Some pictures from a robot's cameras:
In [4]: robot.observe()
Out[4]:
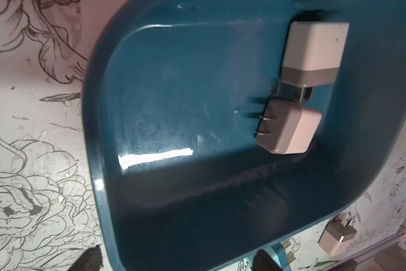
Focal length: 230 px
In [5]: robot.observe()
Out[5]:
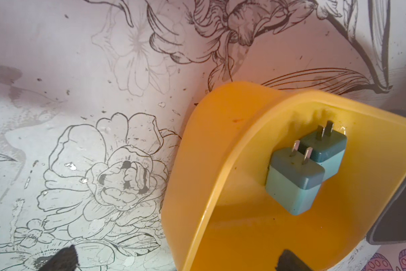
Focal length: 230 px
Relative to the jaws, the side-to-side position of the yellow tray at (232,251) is 5.1 cm to the right.
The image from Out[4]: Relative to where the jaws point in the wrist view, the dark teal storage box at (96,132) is 5.0 cm up.
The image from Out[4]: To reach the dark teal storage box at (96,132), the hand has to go left.
